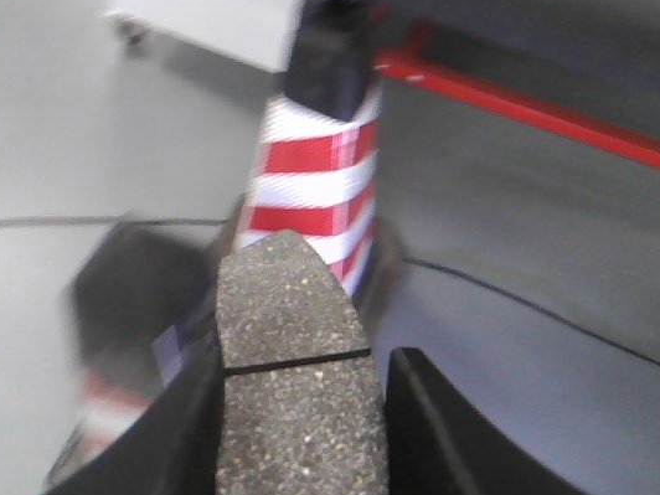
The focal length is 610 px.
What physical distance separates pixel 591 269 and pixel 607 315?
0.342 ft

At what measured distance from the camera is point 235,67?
1575mm

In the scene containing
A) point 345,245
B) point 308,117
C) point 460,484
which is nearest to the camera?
point 460,484

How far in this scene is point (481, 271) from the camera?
1.258 meters

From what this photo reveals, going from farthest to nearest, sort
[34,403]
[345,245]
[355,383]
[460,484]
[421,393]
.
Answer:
[34,403], [345,245], [355,383], [421,393], [460,484]

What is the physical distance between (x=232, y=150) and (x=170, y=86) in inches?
9.78

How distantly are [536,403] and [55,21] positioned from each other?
146.3 centimetres

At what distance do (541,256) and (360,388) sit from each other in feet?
4.100

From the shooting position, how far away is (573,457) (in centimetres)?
105.8

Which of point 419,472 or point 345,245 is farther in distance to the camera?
point 345,245

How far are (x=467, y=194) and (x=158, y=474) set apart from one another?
134.2 centimetres

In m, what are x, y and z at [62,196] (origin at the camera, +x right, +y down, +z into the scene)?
(-0.559, -0.106, 1.267)

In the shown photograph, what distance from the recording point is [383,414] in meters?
0.121

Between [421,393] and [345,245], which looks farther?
[345,245]

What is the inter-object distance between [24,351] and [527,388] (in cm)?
89.8

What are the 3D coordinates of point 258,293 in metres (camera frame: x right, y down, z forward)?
(-0.018, 0.012, 0.153)

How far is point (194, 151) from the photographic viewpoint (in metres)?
1.376

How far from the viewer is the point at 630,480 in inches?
41.79

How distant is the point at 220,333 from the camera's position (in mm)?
141

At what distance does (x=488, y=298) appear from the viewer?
3.989ft

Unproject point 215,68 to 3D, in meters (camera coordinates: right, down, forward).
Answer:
(-0.293, -0.456, 1.551)

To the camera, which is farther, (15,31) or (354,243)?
(15,31)

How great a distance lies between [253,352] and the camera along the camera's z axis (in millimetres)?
135
